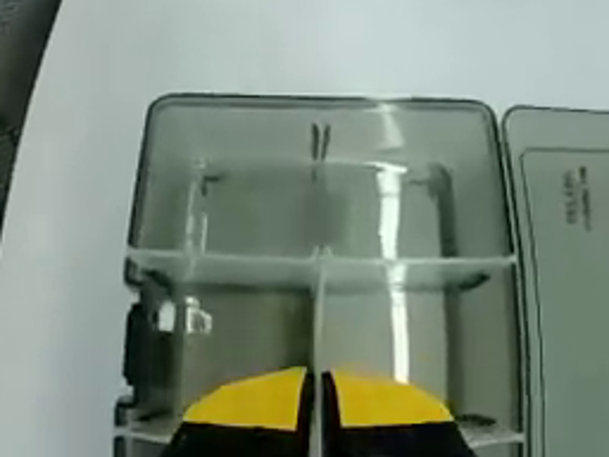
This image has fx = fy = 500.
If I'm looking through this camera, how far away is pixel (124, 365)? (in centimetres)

14.1 centimetres.

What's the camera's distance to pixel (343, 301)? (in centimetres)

18.7 centimetres.

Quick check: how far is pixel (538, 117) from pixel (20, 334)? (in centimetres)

21.9 centimetres.

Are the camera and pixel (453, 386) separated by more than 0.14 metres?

Yes.

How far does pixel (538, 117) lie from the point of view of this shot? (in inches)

6.6 inches.

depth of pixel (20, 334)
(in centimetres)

18.1 centimetres.

